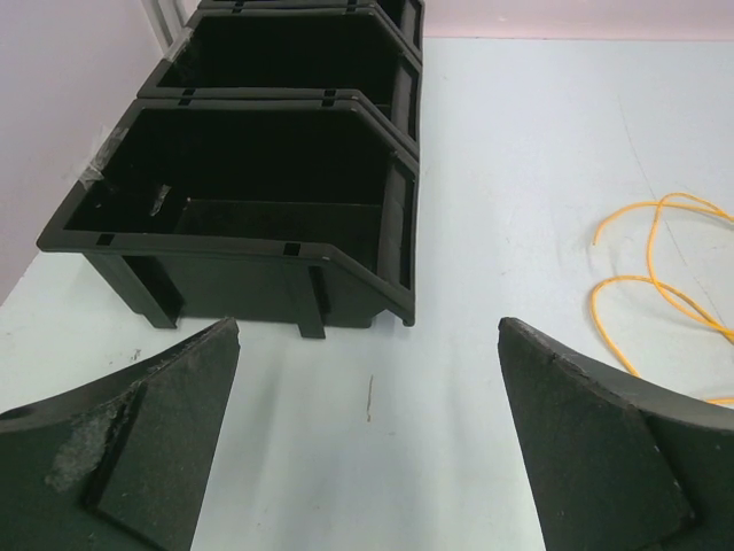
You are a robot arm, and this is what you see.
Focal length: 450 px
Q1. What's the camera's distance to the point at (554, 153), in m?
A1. 0.355 meters

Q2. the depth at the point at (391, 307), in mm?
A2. 226 millimeters

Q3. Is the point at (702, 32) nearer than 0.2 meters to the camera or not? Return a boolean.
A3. false

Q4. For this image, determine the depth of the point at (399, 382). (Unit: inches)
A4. 9.7 inches

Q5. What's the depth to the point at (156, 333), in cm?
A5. 27.0 centimeters

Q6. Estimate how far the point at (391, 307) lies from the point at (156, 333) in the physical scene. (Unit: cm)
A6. 14.9 centimeters

